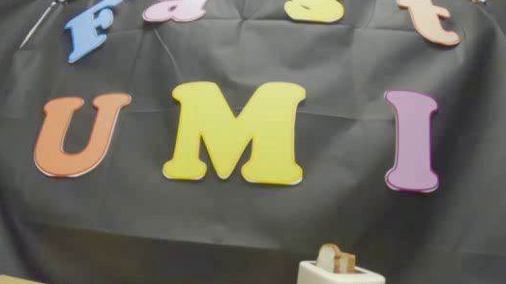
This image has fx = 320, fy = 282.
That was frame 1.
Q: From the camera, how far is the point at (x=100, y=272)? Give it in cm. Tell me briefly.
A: About 76.6 cm from the camera.
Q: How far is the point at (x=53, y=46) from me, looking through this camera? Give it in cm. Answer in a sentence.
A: It's roughly 103.6 cm from the lens.
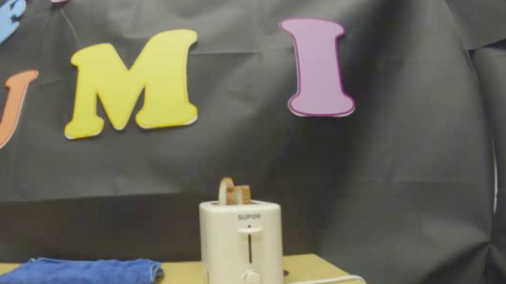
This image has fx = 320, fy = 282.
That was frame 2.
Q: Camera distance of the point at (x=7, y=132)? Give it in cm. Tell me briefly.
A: About 79.1 cm.
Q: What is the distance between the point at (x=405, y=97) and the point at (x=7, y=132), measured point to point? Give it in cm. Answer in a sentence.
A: I get 112.6 cm.
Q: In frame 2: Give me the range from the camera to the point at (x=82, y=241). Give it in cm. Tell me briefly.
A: Around 71.4 cm.
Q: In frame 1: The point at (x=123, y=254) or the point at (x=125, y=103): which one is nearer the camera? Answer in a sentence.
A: Pretty sure it's the point at (x=123, y=254).
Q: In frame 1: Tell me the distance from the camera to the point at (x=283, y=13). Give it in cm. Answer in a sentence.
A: The point at (x=283, y=13) sits about 104.2 cm away.
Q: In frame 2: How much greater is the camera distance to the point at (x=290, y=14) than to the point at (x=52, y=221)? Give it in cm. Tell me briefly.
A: 13.5 cm, approximately.
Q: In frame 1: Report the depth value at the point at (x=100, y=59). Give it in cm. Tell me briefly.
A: Roughly 103.9 cm.
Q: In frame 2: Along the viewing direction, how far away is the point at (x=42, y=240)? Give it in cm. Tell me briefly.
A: Roughly 70.9 cm from the viewpoint.
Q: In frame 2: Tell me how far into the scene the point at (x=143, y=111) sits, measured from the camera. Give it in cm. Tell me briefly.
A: 79.5 cm, roughly.
